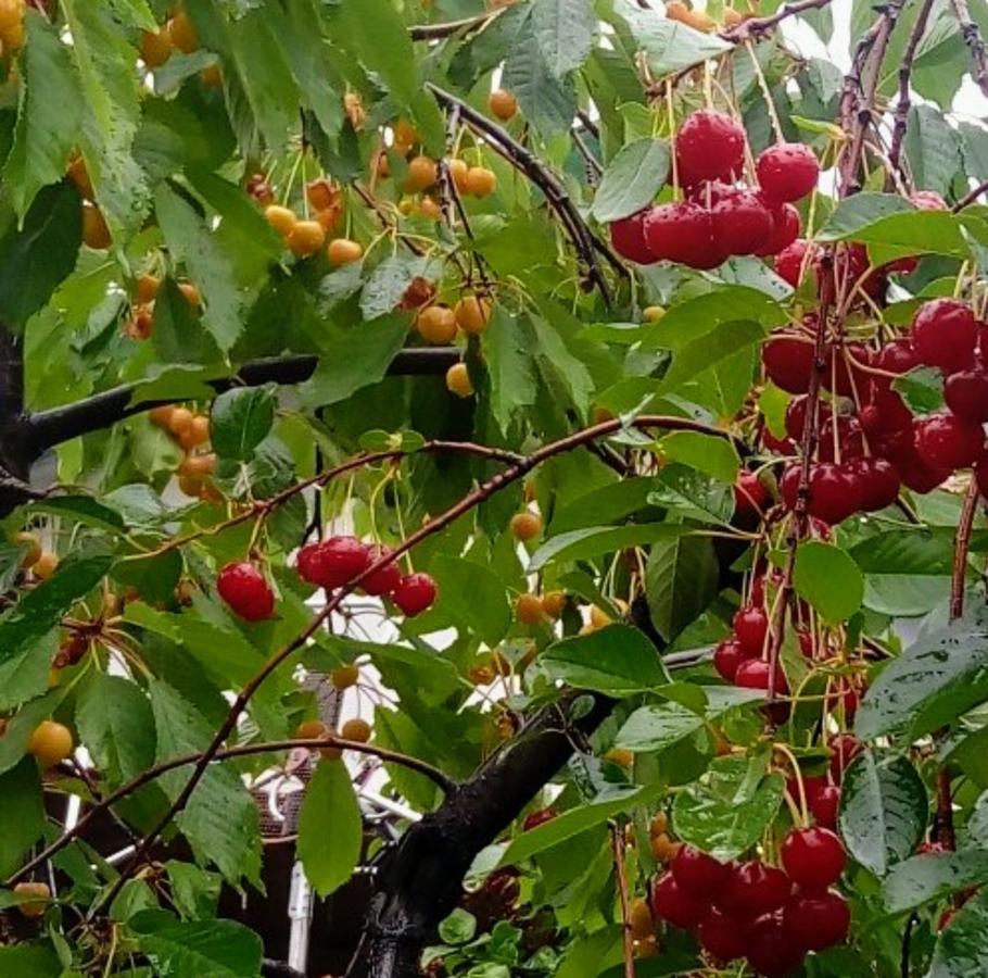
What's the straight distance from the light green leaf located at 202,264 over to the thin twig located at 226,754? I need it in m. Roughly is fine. Around 0.19 m.
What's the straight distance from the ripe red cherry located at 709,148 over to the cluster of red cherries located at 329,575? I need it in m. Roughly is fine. Around 0.22 m.
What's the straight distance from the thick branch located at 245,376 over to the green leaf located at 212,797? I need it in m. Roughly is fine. Around 0.20 m.
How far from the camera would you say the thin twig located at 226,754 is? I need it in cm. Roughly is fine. Roughly 75 cm.
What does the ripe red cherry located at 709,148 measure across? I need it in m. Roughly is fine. roughly 0.02 m
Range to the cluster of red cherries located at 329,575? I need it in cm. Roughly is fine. It's about 77 cm away.
